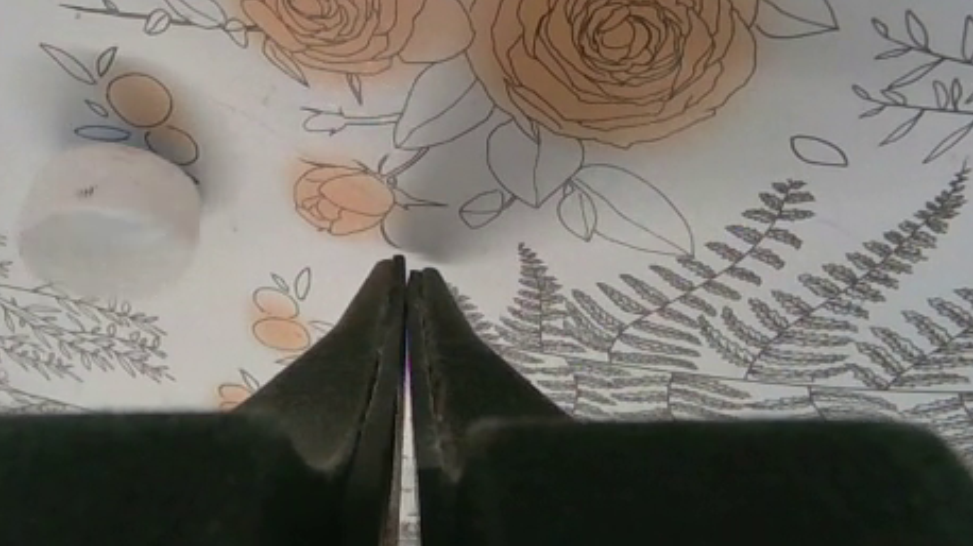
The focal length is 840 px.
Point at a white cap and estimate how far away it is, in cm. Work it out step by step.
Position in the image: (111, 224)
Opposite edges: (24, 200), (195, 243)
Size in pixels = √((195 - 24)² + (243 - 200)²) = 176 px
Actual size ≈ 3.2 cm
Distance = focal length · actual size / size in pixels = 840 · 3.2 / 176 = 15.3 cm
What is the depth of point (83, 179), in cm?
14.6
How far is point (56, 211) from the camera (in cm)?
14.5
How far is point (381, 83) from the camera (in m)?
0.13
